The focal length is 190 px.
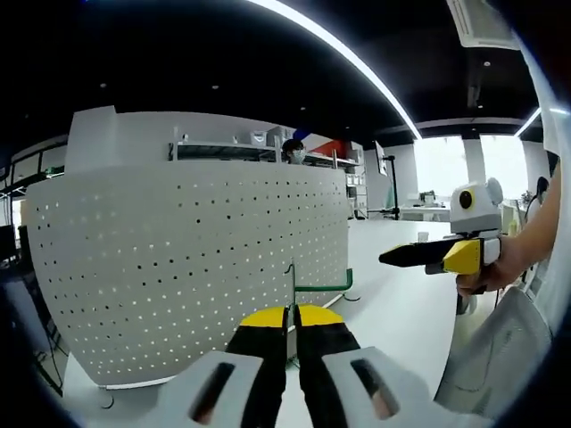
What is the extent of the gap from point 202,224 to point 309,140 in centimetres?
427.0

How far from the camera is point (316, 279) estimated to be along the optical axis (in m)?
0.441

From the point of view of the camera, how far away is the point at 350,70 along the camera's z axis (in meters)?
2.046

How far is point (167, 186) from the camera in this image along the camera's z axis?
0.223m

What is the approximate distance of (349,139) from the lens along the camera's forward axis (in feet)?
15.432

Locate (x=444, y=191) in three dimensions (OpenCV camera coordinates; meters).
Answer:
(4.451, -0.763, 3.957)

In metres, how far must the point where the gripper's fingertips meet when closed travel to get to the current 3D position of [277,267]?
0.240

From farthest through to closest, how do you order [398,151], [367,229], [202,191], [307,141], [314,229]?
[398,151], [307,141], [367,229], [314,229], [202,191]

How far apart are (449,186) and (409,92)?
3077 mm

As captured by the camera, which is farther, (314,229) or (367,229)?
(367,229)

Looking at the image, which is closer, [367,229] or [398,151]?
[367,229]

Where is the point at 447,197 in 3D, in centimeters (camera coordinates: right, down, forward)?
(415.7, -53.8, 360.3)

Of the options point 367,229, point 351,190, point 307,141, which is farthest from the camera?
point 351,190

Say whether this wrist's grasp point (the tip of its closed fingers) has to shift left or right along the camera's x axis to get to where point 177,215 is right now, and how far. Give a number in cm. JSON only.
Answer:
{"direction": "left", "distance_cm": 15.4}

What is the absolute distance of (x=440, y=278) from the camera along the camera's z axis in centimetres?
48.4

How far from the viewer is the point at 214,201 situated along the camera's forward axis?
0.273 metres

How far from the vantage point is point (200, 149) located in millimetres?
2170

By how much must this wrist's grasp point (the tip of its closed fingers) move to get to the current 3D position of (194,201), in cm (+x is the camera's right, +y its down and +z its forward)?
(-13.4, -7.5, 12.8)

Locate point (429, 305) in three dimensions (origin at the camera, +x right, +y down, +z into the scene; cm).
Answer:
(38.8, 23.9, 36.8)

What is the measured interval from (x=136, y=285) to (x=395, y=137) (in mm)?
6160

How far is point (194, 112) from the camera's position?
236.1cm

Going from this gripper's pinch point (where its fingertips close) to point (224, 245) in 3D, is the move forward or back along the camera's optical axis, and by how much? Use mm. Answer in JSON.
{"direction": "forward", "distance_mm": 162}

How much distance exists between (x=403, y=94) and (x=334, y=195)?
147.07 inches

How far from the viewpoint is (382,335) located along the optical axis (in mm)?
318

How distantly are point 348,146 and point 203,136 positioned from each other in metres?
3.864

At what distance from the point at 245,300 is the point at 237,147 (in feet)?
8.053

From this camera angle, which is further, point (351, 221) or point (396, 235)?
point (351, 221)
